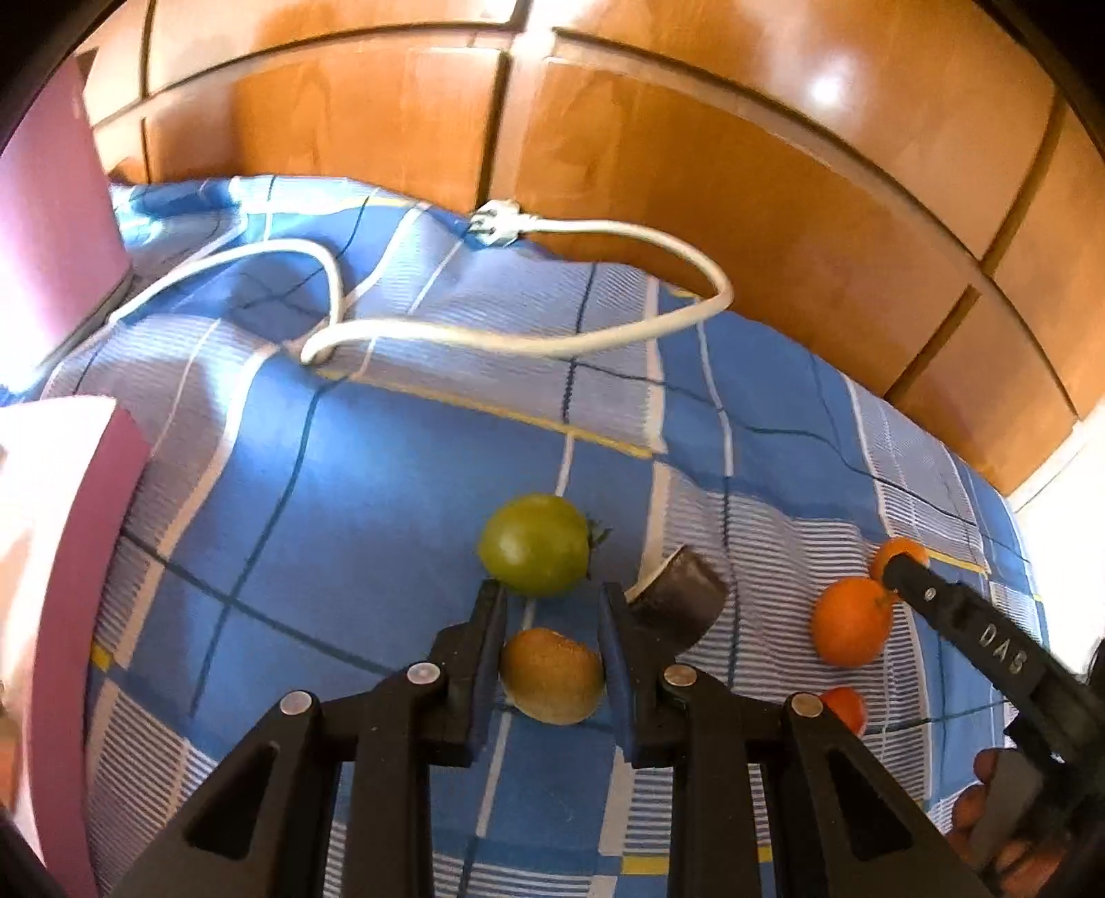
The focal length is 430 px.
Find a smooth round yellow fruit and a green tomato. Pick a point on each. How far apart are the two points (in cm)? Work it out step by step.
Smooth round yellow fruit: at (550, 675), depth ≈ 9.5 cm
Green tomato: at (535, 547), depth ≈ 11.5 cm
Gap in the image plane ≈ 2.9 cm
Depth gap = 11.5 − 9.5 = 2.0 cm
Distance = √(gap in the image plane² + depth gap²) = √(2.9² + 2.0²) = 3.5 cm
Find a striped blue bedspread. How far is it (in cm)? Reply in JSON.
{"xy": [297, 543], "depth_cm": 12.3}
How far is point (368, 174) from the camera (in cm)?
22.7
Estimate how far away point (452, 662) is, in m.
0.082
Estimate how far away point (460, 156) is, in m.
0.218
